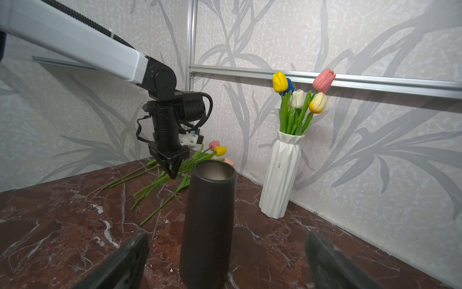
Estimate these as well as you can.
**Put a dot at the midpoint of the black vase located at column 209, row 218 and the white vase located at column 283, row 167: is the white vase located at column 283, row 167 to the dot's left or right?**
right

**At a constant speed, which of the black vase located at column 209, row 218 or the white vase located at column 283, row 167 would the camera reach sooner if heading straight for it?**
the black vase

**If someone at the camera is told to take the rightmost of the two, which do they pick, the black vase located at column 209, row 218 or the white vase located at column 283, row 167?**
the white vase

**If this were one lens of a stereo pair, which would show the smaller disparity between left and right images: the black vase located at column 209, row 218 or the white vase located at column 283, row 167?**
the white vase

